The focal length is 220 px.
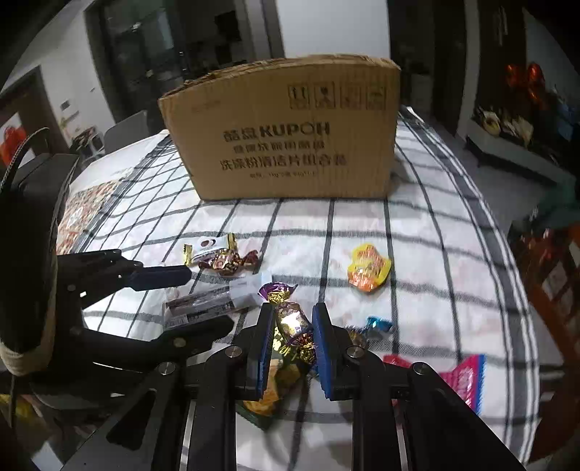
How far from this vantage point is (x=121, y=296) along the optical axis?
20.0 cm

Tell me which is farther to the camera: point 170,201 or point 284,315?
point 170,201

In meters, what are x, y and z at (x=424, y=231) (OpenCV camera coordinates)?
(0.135, -0.019, 0.202)

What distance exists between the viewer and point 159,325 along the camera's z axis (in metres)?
0.174

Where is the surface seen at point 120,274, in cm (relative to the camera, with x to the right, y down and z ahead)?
(-12.5, 1.8, 12.5)

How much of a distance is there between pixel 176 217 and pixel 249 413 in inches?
9.86

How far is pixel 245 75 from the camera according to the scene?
141 millimetres

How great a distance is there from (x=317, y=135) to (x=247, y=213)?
4.67 inches

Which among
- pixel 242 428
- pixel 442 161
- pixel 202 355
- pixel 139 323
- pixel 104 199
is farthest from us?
pixel 104 199

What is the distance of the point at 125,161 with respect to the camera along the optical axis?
1.724 ft

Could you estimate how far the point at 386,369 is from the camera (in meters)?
0.067

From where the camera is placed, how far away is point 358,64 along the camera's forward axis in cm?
12.3

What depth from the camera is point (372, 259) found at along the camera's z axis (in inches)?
6.79

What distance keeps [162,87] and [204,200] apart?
1723 millimetres

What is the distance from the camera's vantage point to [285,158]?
21.0 cm

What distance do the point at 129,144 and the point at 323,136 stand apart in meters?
0.947

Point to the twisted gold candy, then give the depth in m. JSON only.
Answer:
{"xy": [290, 326], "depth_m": 0.123}

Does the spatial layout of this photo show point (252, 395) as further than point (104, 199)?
No
